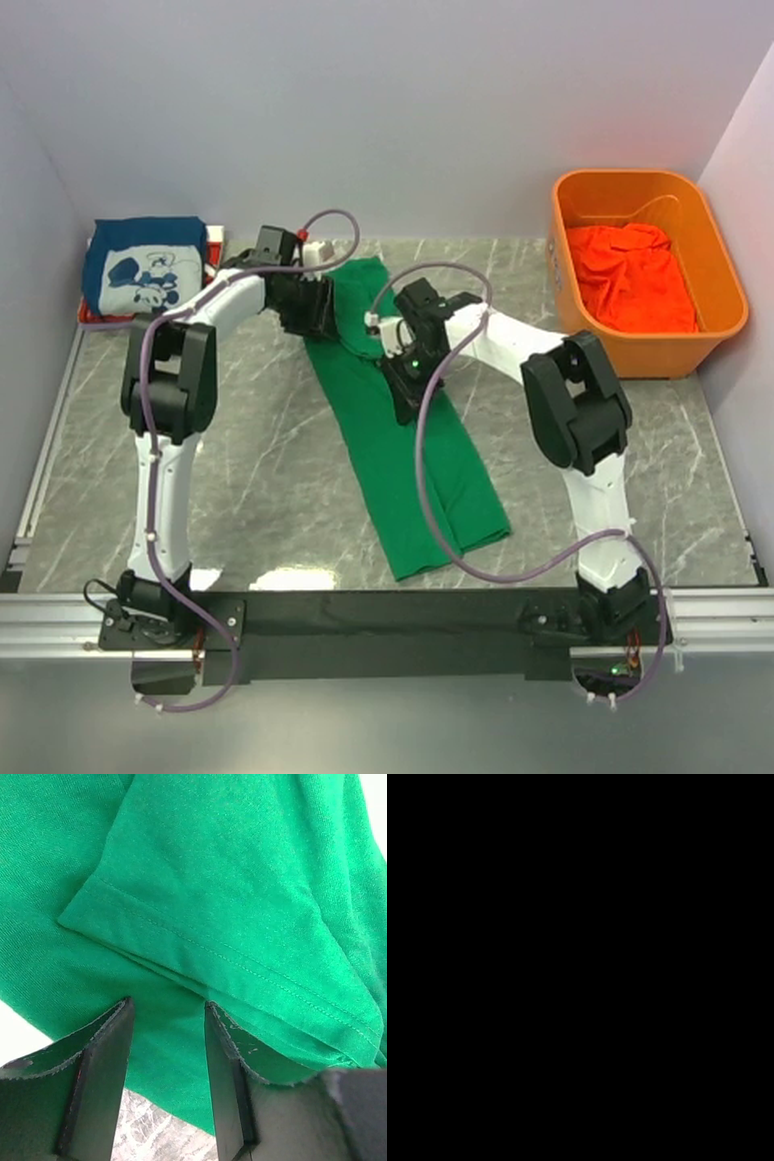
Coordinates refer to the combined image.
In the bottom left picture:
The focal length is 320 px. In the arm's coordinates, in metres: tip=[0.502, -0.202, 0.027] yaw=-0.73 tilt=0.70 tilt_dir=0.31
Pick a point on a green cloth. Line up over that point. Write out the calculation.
Green cloth: pixel (245, 880)
Going straight down, the gripper lands at: (163, 1002)
Error right in the image ≈ 0.040 m
Error up in the image ≈ 0.059 m
Image right, in the arm's axes = (cos(yaw), sin(yaw)) = (cos(-0.73), sin(-0.73)) = (0.745, -0.667)
Image up, in the arm's axes = (-sin(yaw), cos(yaw)) = (0.667, 0.745)
Move = error right × image right + error up × image up = 0.040 × (0.745, -0.667) + 0.059 × (0.667, 0.745) = (0.069, 0.017) m
Goal = tip + move = (0.502, -0.202) + (0.069, 0.017) = (0.571, -0.185) m
Length of the move = √(0.069² + 0.017²) = 0.071 m
Lined up to begin with (within 0.02 m)? 0.071 ≥ 0.02, so no
